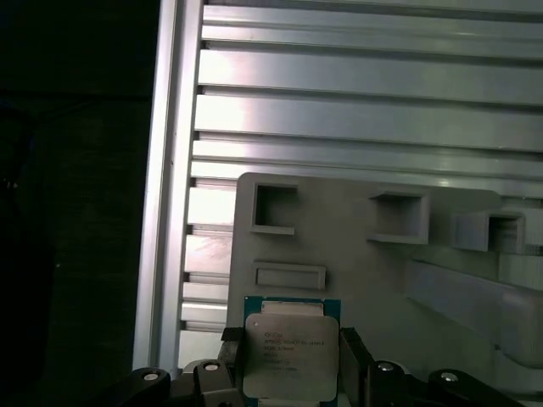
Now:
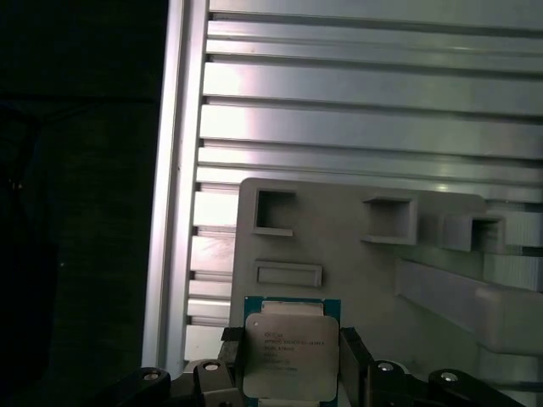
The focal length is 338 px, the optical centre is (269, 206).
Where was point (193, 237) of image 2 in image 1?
[188, 237]
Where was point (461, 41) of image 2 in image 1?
[474, 27]
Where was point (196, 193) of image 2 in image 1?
[191, 189]
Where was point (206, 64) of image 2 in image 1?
[202, 51]
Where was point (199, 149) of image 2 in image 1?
[194, 142]
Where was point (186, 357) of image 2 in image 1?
[179, 364]
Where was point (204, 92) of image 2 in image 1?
[200, 81]
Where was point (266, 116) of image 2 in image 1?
[265, 107]
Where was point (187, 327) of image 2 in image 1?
[181, 332]
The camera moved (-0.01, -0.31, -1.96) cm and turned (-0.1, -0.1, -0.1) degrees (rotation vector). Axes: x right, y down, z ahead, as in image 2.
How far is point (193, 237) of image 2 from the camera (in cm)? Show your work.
Match in image 1: (188, 237)
Lens distortion: small
Without the rotation = (188, 237) rotated by (0.1, 0.1, 0.1) degrees = (189, 236)
Disparity in x = 189 − 193 = -4 px, too small to triangulate
Estimated depth ≈ 30.3 cm
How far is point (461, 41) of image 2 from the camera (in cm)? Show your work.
Match in image 1: (474, 27)
Lens distortion: small
Without the rotation = (474, 27) rotated by (0.1, 0.1, 0.1) degrees = (475, 26)
Disparity in y = 26 − 41 = -15 px
Pixels from centre = 26 − 206 = -180 px
Depth = (focal length × move down − pixels from centre × move ahead) ÷ disparity = (338 × (-0.31) − (-180) × (-1.96)) ÷ (-15) = (-104.78 − 352.8) ÷ (-15) = -457.58 ÷ (-15) = 30.5 cm
